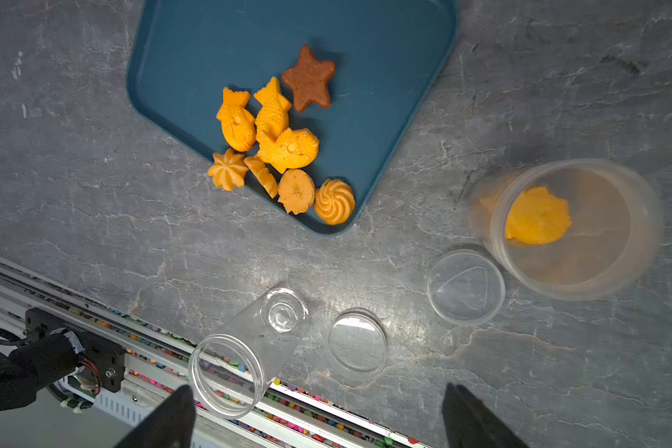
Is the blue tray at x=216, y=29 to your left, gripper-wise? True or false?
true
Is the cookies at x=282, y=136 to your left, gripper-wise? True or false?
true
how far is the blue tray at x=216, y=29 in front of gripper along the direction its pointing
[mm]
300 mm
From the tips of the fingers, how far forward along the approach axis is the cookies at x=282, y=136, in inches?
8.8 in
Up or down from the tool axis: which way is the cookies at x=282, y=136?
up
